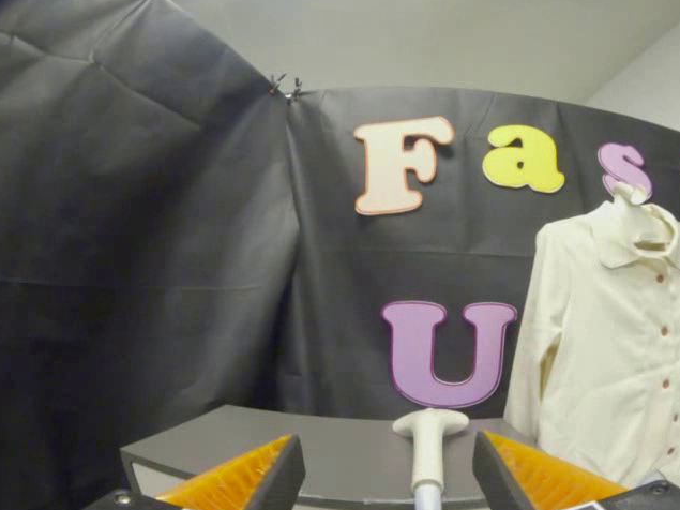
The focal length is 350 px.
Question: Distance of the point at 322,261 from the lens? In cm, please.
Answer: 84.2 centimetres.

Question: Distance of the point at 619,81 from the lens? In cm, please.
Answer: 168.3 centimetres.

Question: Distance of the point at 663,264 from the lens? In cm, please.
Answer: 38.4 centimetres.

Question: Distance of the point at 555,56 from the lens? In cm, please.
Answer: 174.2 centimetres.

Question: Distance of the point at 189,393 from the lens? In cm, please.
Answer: 54.4 centimetres.

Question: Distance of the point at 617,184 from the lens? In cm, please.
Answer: 47.2 centimetres.

